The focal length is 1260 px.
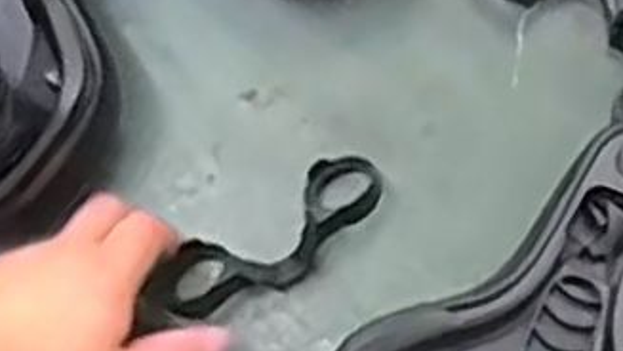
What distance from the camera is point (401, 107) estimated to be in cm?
69.7

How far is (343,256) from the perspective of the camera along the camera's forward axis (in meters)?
0.683

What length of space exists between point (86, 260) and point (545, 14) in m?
0.282

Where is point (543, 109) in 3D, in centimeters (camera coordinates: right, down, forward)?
(12.6, -3.6, 67.9)

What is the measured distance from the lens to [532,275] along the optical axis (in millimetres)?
615

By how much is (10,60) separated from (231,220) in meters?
0.144

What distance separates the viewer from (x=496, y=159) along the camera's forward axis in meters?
0.679

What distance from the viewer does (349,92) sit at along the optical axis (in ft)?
2.299

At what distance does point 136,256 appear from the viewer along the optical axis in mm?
617

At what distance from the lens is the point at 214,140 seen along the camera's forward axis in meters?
0.703

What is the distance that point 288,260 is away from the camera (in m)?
0.666

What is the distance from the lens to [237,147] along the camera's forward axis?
702 millimetres

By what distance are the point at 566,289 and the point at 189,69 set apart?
0.246 m

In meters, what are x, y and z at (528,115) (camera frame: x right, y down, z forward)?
(0.118, -0.032, 0.681)

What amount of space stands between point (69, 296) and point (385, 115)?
0.686 feet

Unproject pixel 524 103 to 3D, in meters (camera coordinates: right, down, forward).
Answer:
(0.116, -0.039, 0.683)

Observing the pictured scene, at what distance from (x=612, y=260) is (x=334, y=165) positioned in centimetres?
15.6
